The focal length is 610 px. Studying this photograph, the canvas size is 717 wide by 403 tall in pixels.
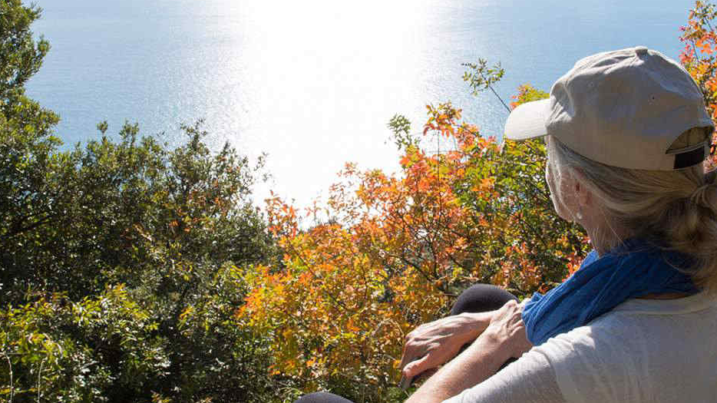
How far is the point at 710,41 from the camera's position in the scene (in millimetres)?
4690

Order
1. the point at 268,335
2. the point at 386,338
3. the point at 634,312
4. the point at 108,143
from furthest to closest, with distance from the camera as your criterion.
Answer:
the point at 108,143
the point at 268,335
the point at 386,338
the point at 634,312

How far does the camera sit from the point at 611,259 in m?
1.17

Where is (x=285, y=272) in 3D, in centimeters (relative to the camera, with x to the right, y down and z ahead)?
(-50, 49, 429)

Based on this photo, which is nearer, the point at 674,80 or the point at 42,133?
the point at 674,80

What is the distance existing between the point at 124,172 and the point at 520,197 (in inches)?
244

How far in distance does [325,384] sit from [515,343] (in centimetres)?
225

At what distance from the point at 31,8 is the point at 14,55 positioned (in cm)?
100

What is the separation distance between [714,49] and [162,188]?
710 centimetres

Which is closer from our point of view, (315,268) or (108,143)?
(315,268)

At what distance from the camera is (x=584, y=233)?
3829 millimetres

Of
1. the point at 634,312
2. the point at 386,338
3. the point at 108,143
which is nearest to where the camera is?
the point at 634,312

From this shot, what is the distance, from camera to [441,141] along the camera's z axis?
18.8ft

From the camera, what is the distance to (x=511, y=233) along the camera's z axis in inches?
172

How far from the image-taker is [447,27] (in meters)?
67.2

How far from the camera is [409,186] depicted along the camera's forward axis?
3.98 m

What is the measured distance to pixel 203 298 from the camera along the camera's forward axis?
20.1ft

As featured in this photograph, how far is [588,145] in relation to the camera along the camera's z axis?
1181 millimetres

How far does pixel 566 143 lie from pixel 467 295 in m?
1.03

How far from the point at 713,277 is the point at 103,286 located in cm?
805

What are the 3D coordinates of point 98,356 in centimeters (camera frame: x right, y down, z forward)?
(-190, 113, 467)

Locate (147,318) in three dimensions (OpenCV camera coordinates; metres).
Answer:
(-1.60, 0.88, 4.81)
